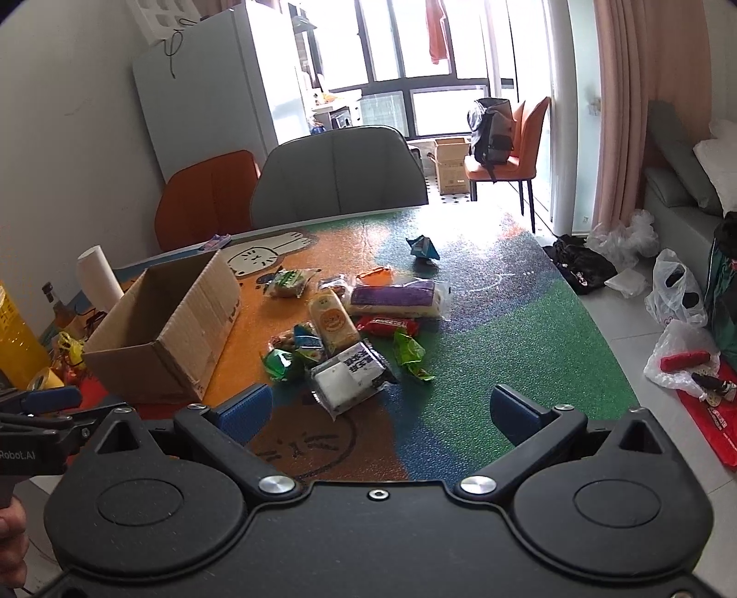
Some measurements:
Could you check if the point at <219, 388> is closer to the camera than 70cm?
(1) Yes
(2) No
(1) Yes
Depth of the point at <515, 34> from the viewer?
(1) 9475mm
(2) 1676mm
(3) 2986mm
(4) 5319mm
(2) 1676mm
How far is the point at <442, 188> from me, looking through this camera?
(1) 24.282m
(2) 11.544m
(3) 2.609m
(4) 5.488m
(3) 2.609m
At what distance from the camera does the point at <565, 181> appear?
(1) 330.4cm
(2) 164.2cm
(2) 164.2cm
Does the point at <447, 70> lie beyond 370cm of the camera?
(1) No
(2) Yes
(1) No
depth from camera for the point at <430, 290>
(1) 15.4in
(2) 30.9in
(1) 15.4in
